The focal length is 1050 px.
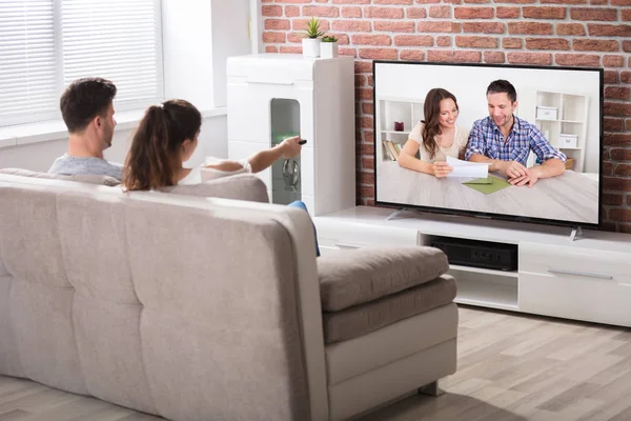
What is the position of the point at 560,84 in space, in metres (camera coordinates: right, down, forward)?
(1.12, -0.57, 4.80)

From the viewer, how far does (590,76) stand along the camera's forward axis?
4691 mm

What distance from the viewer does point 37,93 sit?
18.2 feet

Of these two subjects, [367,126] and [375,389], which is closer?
[375,389]

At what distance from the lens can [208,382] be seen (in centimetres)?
331

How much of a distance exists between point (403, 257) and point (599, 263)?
1.45 m

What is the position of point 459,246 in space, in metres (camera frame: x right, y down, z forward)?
(0.69, 0.17, 5.07)

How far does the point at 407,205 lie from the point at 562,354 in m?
1.42

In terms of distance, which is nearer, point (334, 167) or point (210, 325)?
point (210, 325)

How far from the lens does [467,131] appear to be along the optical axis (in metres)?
5.11

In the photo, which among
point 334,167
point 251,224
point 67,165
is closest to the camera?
point 251,224

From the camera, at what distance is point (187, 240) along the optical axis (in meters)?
3.23

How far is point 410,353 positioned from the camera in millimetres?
3531

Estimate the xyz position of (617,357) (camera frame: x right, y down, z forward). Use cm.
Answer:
(121, 59, 420)

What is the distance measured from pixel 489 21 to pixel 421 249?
80.0 inches

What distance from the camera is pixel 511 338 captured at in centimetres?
448

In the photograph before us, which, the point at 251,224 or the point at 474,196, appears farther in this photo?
the point at 474,196

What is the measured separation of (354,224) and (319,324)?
218cm

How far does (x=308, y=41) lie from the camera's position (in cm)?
560

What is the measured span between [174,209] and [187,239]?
105 millimetres

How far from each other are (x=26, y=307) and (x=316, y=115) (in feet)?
6.94

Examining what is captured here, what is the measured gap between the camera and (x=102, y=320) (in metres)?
3.55

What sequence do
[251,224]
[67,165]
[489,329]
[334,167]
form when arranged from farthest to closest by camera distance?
[334,167]
[489,329]
[67,165]
[251,224]
